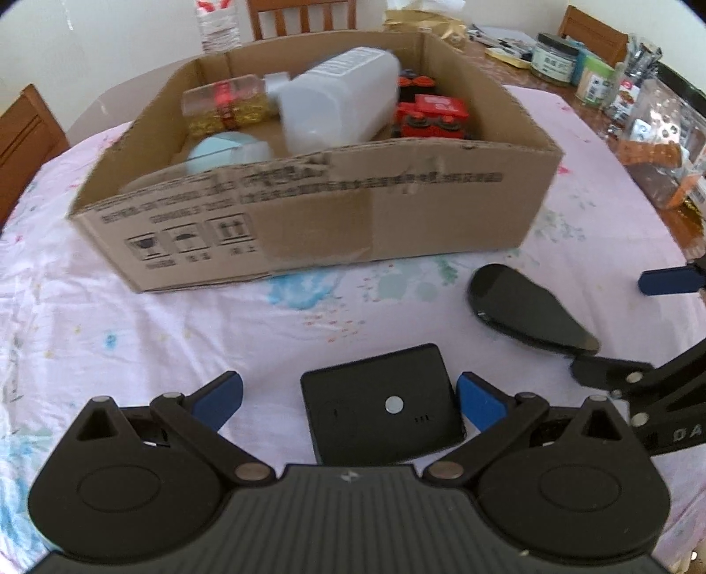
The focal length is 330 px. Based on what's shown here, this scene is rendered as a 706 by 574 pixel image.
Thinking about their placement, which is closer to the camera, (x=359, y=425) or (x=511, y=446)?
(x=511, y=446)

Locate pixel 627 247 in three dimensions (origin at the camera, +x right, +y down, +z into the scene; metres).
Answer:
(0.219, -0.039, 0.189)

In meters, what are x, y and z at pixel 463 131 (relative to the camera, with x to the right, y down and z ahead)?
(0.074, -0.108, 0.187)

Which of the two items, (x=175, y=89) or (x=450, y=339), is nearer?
(x=450, y=339)

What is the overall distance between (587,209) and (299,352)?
0.244 m

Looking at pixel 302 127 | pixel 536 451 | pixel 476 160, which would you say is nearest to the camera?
pixel 536 451

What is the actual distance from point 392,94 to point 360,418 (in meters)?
0.202

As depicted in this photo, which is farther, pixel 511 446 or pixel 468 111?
pixel 468 111

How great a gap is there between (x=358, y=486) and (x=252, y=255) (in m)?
0.131

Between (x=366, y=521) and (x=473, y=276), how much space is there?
5.73 inches

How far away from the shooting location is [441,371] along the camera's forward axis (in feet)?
0.472

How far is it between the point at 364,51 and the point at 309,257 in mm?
149

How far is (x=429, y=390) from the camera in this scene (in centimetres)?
14.0

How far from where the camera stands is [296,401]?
0.485 ft

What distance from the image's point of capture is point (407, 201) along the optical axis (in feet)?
0.465

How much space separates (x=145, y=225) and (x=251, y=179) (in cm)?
5.8

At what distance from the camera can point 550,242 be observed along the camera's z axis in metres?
0.192

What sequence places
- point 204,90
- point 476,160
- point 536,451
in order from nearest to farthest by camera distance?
point 536,451, point 476,160, point 204,90

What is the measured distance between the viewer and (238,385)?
0.135 metres

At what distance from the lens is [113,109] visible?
0.370 m

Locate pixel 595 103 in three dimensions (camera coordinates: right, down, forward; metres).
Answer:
(0.371, -0.292, 0.325)

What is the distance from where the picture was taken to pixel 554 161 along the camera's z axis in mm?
123

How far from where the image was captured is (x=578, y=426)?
68 mm
